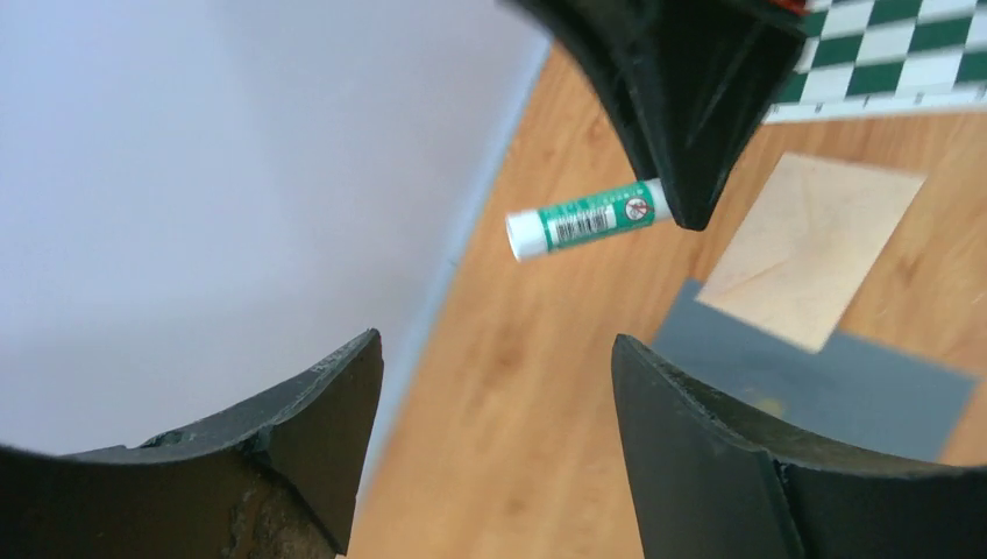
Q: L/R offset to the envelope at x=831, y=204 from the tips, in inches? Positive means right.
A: 11.0
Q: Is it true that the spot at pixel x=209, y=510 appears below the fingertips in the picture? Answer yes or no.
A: Yes.
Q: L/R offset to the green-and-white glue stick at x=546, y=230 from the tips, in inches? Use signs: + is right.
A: 0.8
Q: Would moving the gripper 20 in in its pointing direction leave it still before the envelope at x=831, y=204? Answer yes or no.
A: No.
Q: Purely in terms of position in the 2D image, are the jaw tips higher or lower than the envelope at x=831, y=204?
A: Lower.
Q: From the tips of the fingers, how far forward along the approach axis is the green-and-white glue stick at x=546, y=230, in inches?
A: 2.6
